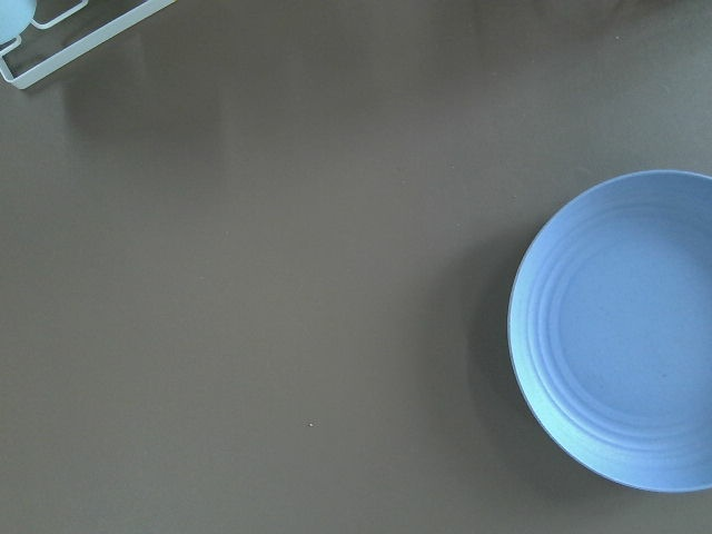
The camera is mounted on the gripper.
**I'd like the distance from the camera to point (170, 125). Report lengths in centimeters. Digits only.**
40.0

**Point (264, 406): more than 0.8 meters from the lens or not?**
no

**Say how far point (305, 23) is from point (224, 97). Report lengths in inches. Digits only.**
3.4

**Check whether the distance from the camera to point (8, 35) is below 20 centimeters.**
no

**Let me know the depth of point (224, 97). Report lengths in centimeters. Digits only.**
40.0

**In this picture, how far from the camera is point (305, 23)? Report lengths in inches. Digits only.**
15.8

